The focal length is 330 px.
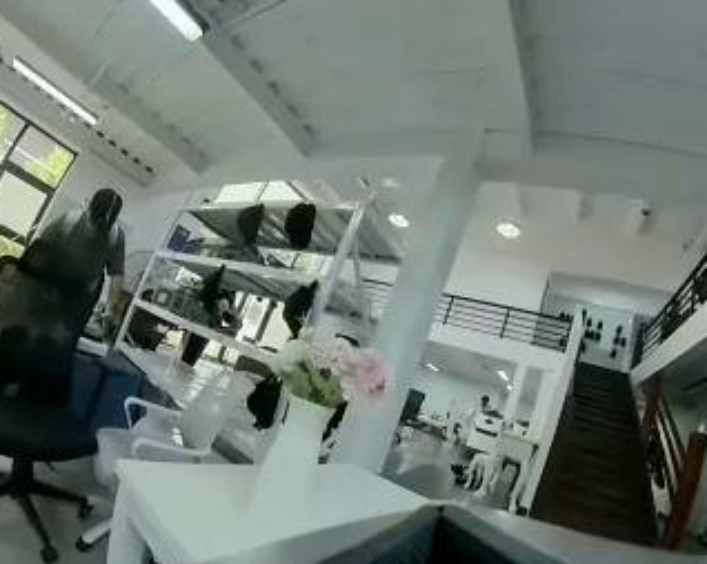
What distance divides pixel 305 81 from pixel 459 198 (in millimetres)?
1485

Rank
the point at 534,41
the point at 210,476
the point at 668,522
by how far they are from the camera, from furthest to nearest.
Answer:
1. the point at 668,522
2. the point at 534,41
3. the point at 210,476

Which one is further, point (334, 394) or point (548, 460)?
point (548, 460)

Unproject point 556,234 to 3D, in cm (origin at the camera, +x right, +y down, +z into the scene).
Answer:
(455.3, -124.4, 678.5)

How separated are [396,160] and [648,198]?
1.70 metres

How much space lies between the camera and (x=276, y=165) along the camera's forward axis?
11.011ft

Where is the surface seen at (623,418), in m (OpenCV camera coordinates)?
(4.010, 1.976, 3.692)

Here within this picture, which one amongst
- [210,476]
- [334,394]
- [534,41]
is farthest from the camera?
[534,41]

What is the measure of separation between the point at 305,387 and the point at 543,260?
774.5cm

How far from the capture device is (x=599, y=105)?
1.50 m

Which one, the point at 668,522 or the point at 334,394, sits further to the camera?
the point at 668,522

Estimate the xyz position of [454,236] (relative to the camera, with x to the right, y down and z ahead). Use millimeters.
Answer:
(597, -287, 1965)

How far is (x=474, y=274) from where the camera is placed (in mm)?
7640

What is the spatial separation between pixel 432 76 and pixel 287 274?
149.4cm

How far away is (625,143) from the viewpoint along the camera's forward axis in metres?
1.59

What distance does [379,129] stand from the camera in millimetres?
2613

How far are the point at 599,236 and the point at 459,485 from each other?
6277 mm

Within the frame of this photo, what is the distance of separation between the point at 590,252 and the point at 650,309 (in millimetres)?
2053

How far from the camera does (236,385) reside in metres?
1.45

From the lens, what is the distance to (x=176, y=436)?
1620mm

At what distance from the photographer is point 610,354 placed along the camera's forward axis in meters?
6.34

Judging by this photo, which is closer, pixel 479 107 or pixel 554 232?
pixel 479 107

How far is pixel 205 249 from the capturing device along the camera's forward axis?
2612 millimetres
